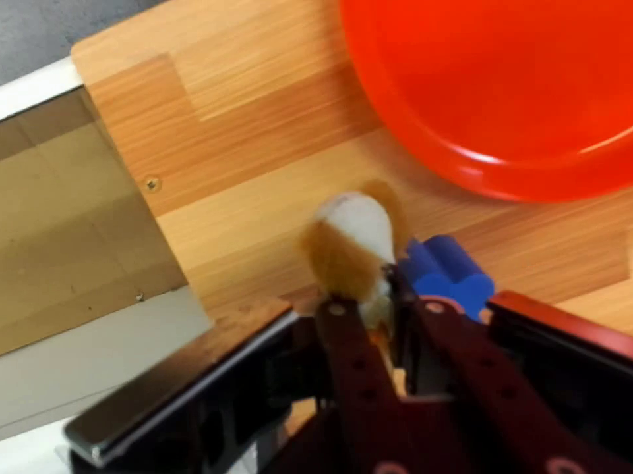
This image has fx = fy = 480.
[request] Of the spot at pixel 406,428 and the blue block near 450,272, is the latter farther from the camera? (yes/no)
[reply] Yes
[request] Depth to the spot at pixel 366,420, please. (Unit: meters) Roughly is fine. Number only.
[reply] 0.08
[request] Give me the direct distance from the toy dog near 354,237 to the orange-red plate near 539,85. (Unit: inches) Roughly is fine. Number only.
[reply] 4
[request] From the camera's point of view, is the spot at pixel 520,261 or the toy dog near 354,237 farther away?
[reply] spot at pixel 520,261
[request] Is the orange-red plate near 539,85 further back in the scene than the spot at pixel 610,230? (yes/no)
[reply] No
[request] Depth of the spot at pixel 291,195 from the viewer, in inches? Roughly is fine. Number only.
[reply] 8
